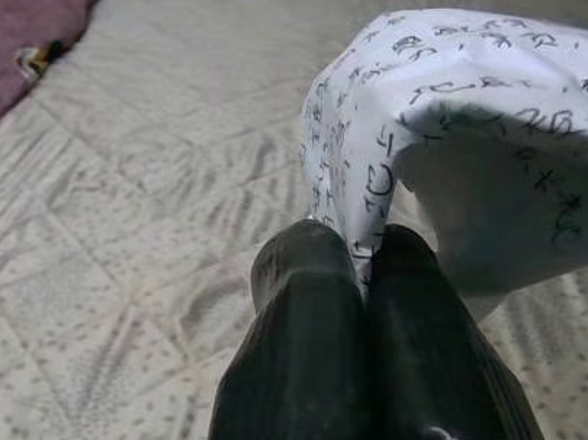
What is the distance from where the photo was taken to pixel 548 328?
511 mm

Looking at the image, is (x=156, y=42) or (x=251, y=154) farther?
(x=156, y=42)

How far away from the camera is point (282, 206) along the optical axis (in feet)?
2.10

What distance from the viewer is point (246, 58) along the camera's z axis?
3.101ft

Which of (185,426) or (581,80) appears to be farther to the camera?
(185,426)

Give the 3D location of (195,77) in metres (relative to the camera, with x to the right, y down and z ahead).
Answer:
(-0.149, -0.213, 0.890)

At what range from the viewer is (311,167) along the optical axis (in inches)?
4.16

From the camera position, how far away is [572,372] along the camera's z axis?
476 mm

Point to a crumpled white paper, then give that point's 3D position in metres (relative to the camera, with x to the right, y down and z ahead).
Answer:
[520,125], at (0.026, -0.011, 0.068)

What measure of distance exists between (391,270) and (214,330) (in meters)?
0.45

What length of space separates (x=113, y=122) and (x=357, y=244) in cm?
76.3

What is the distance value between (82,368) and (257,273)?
17.16 inches

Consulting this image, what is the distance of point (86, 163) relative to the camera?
0.71m

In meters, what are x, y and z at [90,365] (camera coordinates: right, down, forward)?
(-0.164, 0.118, 0.476)

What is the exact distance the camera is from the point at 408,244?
0.08 meters

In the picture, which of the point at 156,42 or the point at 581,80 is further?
the point at 156,42

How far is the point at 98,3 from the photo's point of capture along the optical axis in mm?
1127

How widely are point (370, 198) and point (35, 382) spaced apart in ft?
1.51
